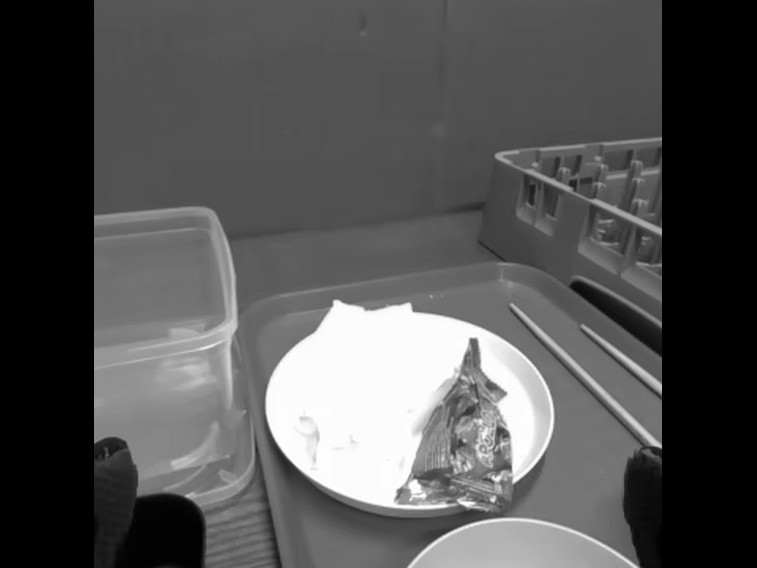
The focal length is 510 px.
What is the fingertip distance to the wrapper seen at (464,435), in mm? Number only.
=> 192
